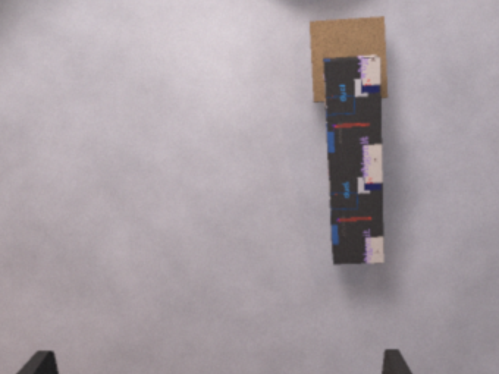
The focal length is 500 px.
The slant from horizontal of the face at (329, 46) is 0°.
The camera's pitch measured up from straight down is 11°.
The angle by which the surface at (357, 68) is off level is 9°.
